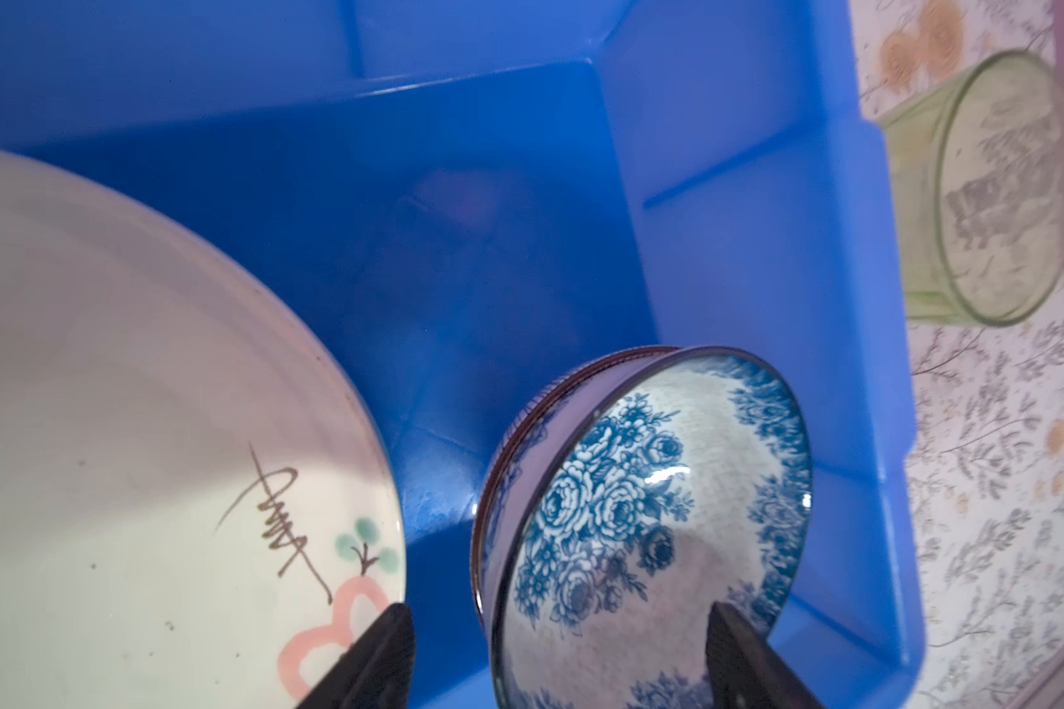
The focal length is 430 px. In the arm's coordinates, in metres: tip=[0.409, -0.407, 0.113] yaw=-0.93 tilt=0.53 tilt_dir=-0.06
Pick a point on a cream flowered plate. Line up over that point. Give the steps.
Cream flowered plate: pixel (184, 536)
Where the gripper would land: (480, 497)
Error right in the image: about -0.089 m
Error up in the image: about 0.008 m, ignoring height (the point only appears below the landing spot because of the viewpoint)
Image right, in the arm's axes = (cos(yaw), sin(yaw)) = (cos(-0.93), sin(-0.93)) = (0.598, -0.802)
Image up, in the arm's axes = (-sin(yaw), cos(yaw)) = (0.802, 0.598)
Move = error right * image right + error up * image up = -0.089 * (0.598, -0.802) + 0.008 * (0.802, 0.598) = (-0.047, 0.076) m
New position = tip + move = (0.409, -0.407) + (-0.047, 0.076) = (0.362, -0.331) m
Length of the move = sqrt((-0.047)^2 + 0.076^2) = 0.089 m
Already lined up (within 0.02 m)? 0.089 >= 0.02, so no
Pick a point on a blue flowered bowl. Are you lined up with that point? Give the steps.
Blue flowered bowl: pixel (647, 496)
Where the gripper would land: (480, 497)
Error right in the image: about 0.060 m
Error up in the image: about 0.002 m
Image right, in the arm's axes = (cos(yaw), sin(yaw)) = (cos(-0.93), sin(-0.93)) = (0.598, -0.802)
Image up, in the arm's axes = (-sin(yaw), cos(yaw)) = (0.802, 0.598)
Move = error right * image right + error up * image up = 0.060 * (0.598, -0.802) + 0.002 * (0.802, 0.598) = (0.037, -0.047) m
New position = tip + move = (0.409, -0.407) + (0.037, -0.047) = (0.446, -0.454) m
Length of the move = sqrt(0.037^2 + (-0.047)^2) = 0.060 m
Lined up (within 0.02 m)? 0.060 >= 0.02, so no
